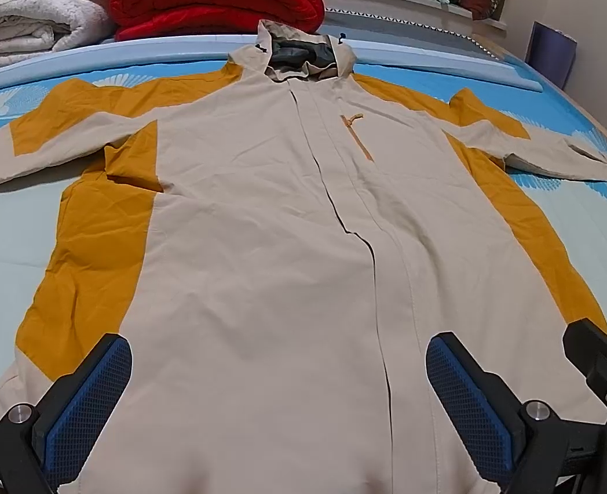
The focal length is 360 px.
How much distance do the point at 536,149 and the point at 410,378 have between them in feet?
1.877

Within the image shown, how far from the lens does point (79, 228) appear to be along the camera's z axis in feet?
0.862

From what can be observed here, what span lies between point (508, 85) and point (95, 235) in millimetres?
1106

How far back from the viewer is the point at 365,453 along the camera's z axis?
0.217 meters

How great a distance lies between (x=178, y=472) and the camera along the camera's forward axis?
18.9cm

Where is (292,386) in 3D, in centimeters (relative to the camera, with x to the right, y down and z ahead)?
(-0.7, 10.3, 24.7)

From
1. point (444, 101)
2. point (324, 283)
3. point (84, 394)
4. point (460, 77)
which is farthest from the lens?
point (460, 77)

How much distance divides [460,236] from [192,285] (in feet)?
0.907

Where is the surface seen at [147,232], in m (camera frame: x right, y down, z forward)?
(-0.138, -0.012, 0.293)

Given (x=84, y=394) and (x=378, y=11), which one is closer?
(x=84, y=394)

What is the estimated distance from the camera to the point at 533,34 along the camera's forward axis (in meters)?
1.019

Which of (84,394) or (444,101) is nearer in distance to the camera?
(84,394)

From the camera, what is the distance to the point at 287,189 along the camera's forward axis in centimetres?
37.8

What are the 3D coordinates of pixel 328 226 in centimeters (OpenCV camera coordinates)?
(2.5, -1.9, 34.3)

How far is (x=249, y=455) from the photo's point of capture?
0.208 m

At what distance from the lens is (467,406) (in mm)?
80

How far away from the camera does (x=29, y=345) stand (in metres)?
0.199

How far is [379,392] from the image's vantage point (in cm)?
24.5

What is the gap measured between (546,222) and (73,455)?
0.521 m

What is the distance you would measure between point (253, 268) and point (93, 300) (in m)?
0.138

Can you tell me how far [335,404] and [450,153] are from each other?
1.348ft

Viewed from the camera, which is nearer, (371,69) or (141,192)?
(141,192)

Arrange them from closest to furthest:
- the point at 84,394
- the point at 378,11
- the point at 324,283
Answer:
the point at 84,394 < the point at 324,283 < the point at 378,11
